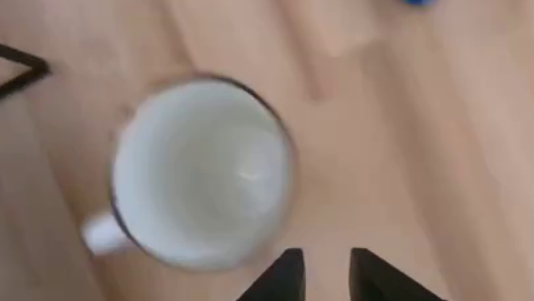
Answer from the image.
- In the left-right direction, how far is the white mug @ [203, 124] from the fingers? Roughly is fine.
- Approximately 6cm to the left.
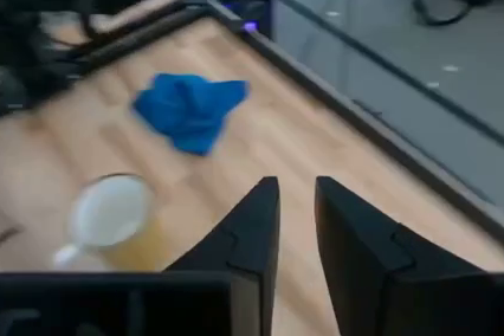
- In the left-right direction, how far is the mug @ [115, 228] from the fingers? Roughly is fine.
- Approximately 18cm to the left.
